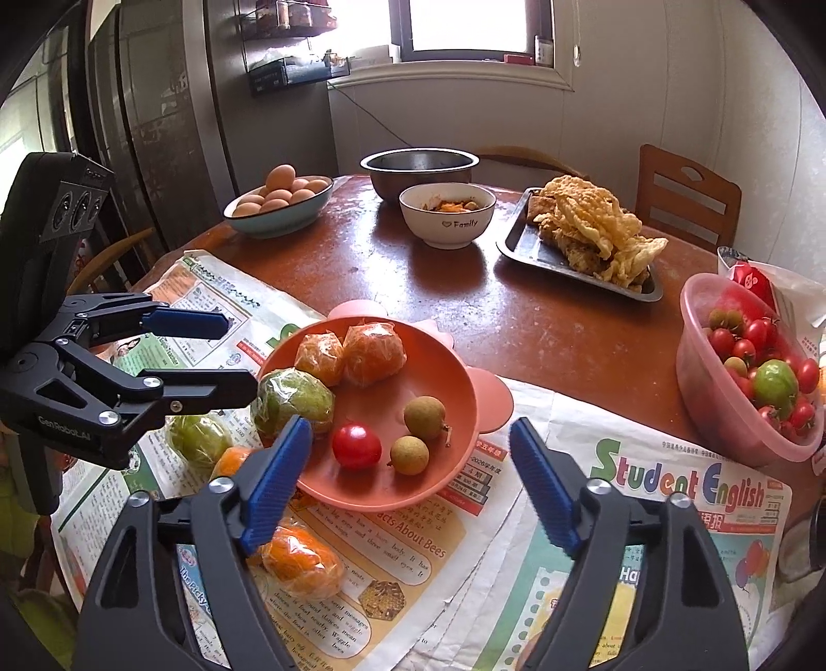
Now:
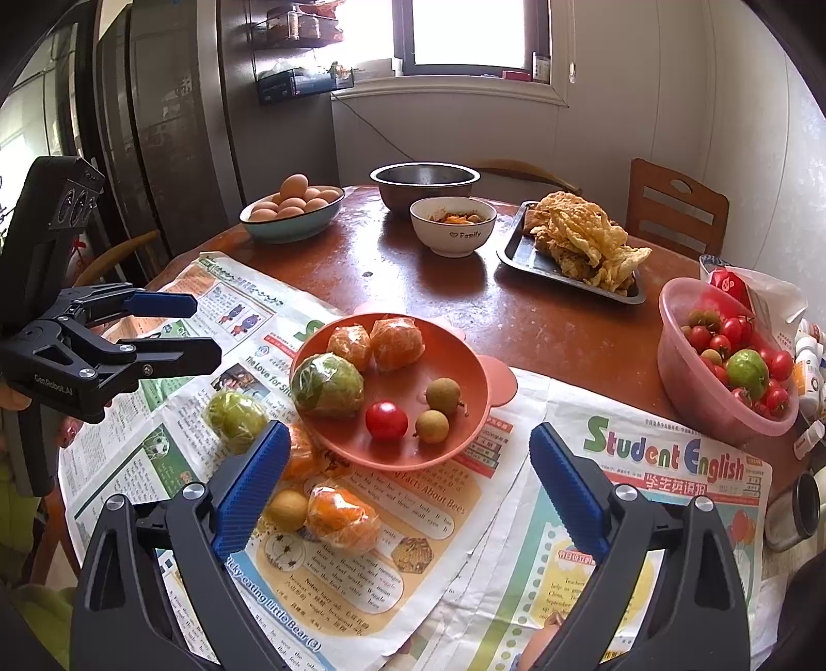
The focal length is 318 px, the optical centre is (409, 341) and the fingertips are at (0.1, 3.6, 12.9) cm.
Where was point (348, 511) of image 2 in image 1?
[302, 559]
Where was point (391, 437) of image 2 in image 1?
[360, 467]
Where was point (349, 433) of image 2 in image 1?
[316, 459]
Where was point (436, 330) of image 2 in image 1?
[420, 336]
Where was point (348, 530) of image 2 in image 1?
[300, 580]
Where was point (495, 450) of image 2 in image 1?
[484, 482]
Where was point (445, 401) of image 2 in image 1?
[425, 425]
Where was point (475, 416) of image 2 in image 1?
[461, 442]
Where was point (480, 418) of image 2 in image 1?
[467, 445]
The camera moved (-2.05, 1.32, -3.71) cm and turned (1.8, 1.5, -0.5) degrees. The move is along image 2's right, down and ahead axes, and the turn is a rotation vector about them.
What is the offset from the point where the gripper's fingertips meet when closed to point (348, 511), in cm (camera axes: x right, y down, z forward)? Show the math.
Same point in image 1: (302, 559)
Lens distortion: too large to triangulate
Depth by eye: about 14.5 cm
Right of the camera: about -3.2 cm
Down from the camera: about 8.8 cm
From the fingertips = (right, down, depth) - fingertips = (-3.2, 8.8, 14.5) - (0.1, 3.6, 12.9) = (-3.3, 5.2, 1.6) cm
Between the fingers? no
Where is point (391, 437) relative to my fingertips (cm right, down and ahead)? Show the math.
Same point in image 1: (360, 467)
Lens distortion: too large to triangulate
Depth by eye: about 20.4 cm
Right of the camera: about -1.2 cm
Down from the camera: about 6.4 cm
From the fingertips = (right, down, depth) - fingertips = (-1.2, 6.4, 20.4) - (0.1, 3.6, 12.9) = (-1.3, 2.8, 7.5) cm
Between the fingers? no
